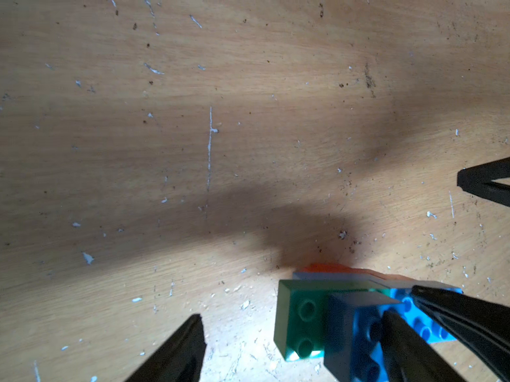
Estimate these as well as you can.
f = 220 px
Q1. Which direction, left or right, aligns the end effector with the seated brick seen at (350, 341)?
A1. right

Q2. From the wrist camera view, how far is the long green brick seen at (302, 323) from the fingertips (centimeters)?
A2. 0.7

